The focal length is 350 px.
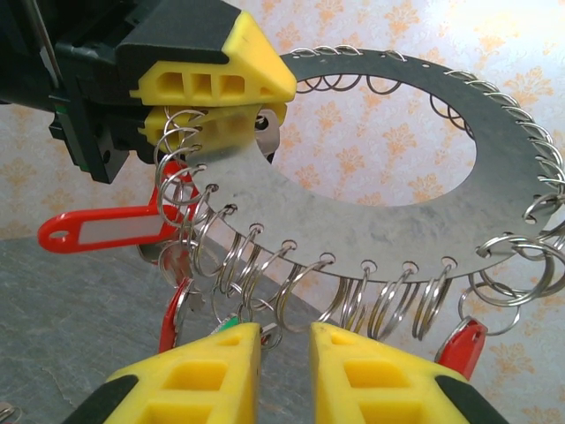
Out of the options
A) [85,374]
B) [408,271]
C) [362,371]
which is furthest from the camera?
[85,374]

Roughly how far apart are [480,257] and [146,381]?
91mm

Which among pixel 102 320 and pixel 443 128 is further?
pixel 443 128

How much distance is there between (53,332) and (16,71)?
0.413 m

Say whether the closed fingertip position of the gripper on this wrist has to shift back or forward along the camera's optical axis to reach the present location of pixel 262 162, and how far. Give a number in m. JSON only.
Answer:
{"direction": "forward", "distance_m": 0.029}

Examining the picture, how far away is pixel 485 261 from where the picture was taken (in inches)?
3.85

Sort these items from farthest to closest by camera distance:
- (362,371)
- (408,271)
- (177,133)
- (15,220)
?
(15,220)
(177,133)
(408,271)
(362,371)

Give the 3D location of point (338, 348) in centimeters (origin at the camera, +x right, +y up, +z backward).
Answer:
(1.1, -3.0, -7.4)

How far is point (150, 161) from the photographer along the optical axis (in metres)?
0.159

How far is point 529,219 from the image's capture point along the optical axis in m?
0.109

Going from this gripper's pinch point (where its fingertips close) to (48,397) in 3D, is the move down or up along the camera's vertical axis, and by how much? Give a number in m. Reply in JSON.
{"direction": "down", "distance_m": 0.161}

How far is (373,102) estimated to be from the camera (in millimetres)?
599

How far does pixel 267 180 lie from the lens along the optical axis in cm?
11.7

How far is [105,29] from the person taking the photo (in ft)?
0.429

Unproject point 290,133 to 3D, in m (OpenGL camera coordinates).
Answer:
(0.008, 0.153, -0.701)

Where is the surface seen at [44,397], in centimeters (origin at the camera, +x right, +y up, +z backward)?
(-25.0, -19.5, -35.5)

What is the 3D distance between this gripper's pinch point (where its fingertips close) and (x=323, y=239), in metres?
0.029

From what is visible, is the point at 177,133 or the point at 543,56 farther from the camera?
the point at 543,56

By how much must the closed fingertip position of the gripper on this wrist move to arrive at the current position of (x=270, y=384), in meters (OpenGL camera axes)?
(-0.021, -0.199, -0.364)

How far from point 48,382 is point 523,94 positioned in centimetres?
69.4

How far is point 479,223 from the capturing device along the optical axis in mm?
106

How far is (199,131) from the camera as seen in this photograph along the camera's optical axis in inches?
5.41

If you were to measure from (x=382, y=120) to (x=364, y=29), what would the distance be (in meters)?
0.163

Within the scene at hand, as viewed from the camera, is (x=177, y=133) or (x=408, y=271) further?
(x=177, y=133)

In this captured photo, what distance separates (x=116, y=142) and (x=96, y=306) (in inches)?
16.89

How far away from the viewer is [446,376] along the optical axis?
2.49 inches

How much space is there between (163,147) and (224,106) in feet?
0.101
